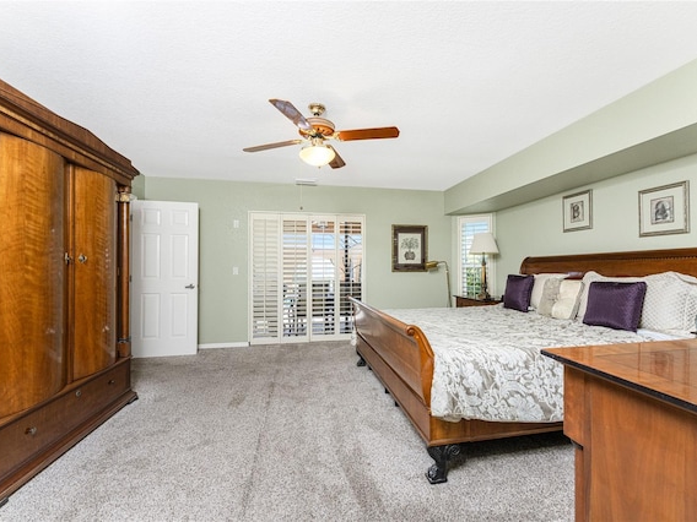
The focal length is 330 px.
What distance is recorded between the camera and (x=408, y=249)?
18.1ft

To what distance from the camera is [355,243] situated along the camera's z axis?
5343 millimetres

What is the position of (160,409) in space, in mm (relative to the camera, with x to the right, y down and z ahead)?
(-1572, 1253, 2809)

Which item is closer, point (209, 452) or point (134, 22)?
point (134, 22)

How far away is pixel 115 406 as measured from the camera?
9.10ft

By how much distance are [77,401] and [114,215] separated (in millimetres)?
1451

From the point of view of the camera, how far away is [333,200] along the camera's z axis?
5.27 meters

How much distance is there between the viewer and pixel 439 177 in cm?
467

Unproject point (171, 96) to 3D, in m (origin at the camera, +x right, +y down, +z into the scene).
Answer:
(-1.33, -1.25, 2.52)

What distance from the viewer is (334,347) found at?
4.73 m

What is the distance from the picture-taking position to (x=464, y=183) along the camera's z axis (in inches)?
190

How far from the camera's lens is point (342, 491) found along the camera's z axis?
175 centimetres

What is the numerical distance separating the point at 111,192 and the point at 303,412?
239 cm

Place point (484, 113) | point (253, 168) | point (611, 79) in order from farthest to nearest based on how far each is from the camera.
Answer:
point (253, 168) → point (484, 113) → point (611, 79)

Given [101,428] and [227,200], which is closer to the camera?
[101,428]

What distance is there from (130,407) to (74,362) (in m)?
0.73

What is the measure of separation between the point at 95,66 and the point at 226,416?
2.64m

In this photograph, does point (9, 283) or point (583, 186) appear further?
point (583, 186)

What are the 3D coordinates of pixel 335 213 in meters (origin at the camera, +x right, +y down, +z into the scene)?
(-0.19, -0.76, 5.26)

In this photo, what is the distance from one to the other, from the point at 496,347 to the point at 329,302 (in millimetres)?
3483

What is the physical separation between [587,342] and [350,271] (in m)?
3.60

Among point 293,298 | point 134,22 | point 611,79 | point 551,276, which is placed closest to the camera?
point 134,22

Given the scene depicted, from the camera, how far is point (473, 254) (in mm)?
4831
